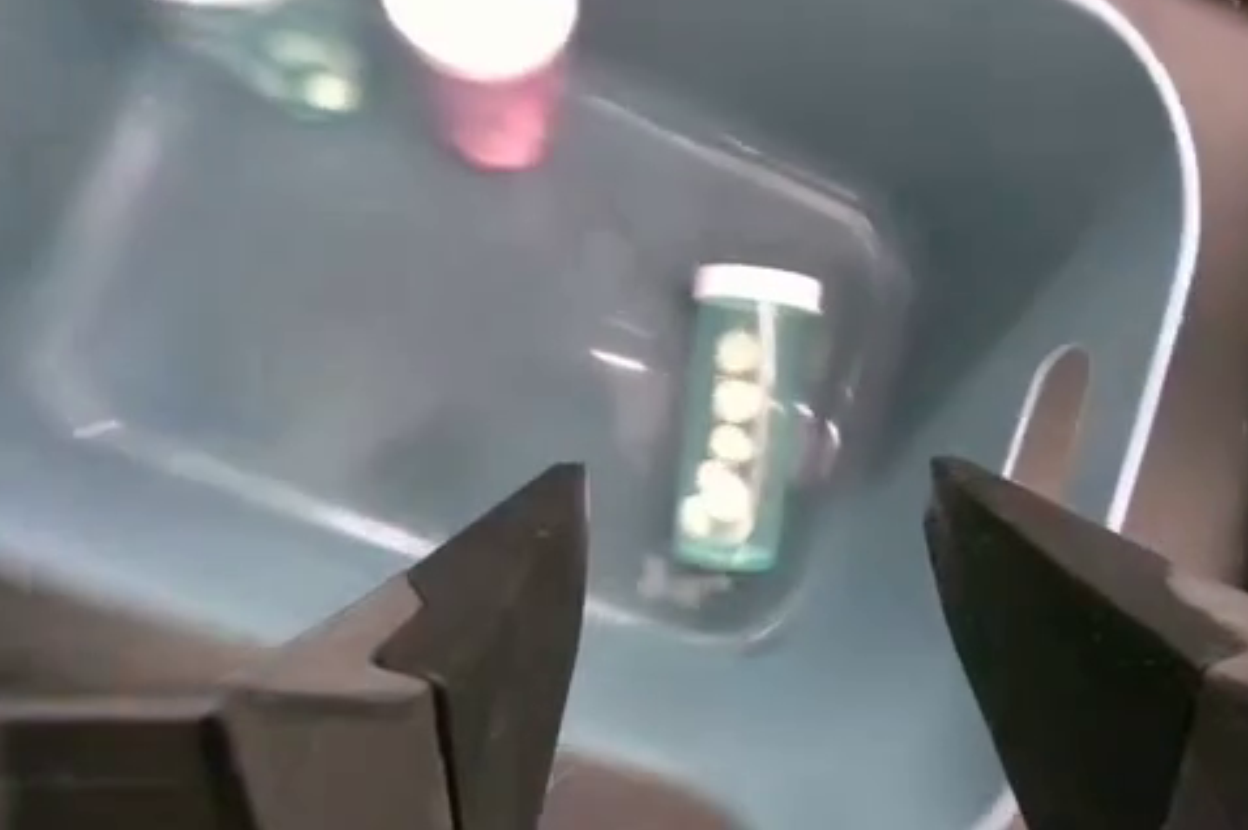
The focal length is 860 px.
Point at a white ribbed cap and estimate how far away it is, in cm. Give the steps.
Pixel: (727, 283)
Opposite edges: (696, 278), (821, 293)
Apparent size = √((821 − 696)² + (293 − 278)²) = 126 px
Real size ≈ 2.8 cm
Distance = focal length × real size / apparent size = 860 × 2.8 / 126 = 19.1 cm
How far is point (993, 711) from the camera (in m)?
0.090
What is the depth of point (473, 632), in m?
0.065
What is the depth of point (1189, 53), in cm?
22.4
